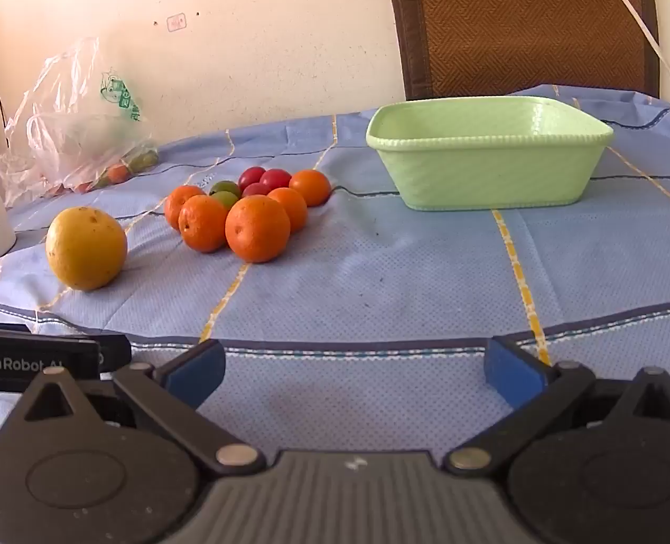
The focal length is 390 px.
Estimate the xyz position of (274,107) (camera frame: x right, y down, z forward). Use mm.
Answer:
(-89, -235, 529)

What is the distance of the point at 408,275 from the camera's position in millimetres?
203

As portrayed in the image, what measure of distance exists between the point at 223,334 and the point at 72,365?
78 mm

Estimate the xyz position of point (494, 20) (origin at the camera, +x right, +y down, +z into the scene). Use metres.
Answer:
(0.196, -0.311, 0.388)

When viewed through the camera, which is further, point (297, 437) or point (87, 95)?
point (87, 95)

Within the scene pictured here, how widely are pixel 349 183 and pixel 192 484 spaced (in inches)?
11.43

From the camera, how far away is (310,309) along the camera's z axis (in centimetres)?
19.4

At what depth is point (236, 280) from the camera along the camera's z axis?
22.8cm

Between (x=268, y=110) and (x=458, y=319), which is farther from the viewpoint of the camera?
(x=268, y=110)

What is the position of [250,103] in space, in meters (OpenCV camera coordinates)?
(-0.126, -0.244, 0.530)

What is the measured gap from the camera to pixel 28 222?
0.445m

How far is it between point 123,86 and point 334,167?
43.3 cm

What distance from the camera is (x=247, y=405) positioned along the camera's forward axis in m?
0.151

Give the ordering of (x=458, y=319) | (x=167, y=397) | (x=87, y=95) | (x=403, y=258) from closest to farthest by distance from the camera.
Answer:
(x=167, y=397)
(x=458, y=319)
(x=403, y=258)
(x=87, y=95)

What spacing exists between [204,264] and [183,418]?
0.630 ft

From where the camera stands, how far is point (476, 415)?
13.0cm

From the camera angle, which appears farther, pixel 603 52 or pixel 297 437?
pixel 603 52

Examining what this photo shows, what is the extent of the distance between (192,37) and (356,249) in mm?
470

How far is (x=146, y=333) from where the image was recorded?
198mm

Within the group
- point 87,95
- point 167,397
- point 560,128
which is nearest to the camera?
point 167,397

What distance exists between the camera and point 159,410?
7.0 cm

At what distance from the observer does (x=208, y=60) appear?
0.498 metres

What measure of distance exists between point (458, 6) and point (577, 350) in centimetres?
43.9
